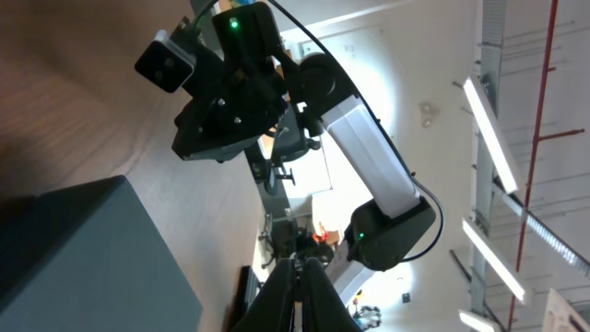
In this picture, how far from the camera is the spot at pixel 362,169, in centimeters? Along the camera's viewing axis, the spot at pixel 362,169 is 39.0 cm out.
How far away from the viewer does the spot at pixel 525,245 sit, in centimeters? The spot at pixel 525,245 sits 350.5 cm from the camera.
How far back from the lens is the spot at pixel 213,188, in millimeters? Along the camera's viewing axis, the spot at pixel 213,188 is 663 mm out.
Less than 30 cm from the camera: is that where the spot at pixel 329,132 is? nope
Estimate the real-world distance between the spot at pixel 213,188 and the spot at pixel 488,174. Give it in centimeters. The vector from the spot at pixel 213,188 to the spot at pixel 488,174 has a length of 371.0 cm.
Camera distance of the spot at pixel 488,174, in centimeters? Along the camera's viewing axis, the spot at pixel 488,174 is 347.8 cm out.
